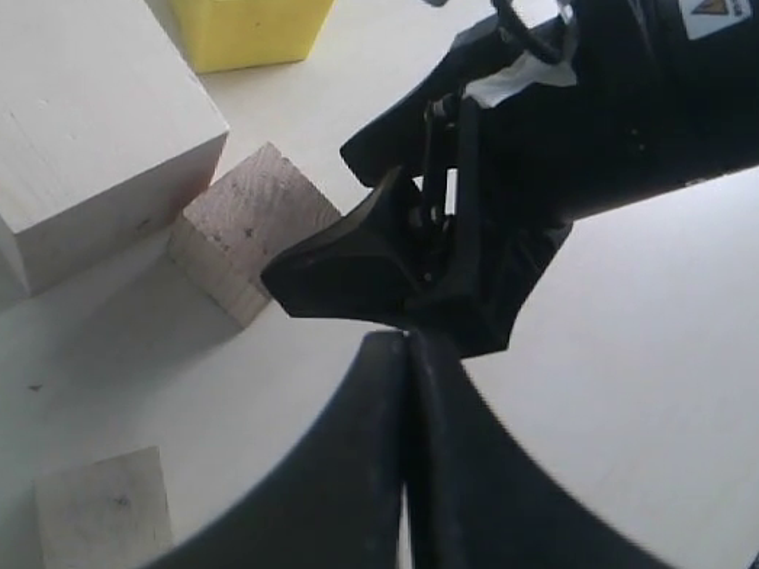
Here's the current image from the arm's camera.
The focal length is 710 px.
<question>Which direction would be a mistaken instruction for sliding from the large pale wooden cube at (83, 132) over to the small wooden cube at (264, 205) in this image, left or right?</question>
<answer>Left</answer>
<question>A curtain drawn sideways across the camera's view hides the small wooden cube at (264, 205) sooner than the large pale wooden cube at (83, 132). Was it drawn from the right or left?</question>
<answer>Right</answer>
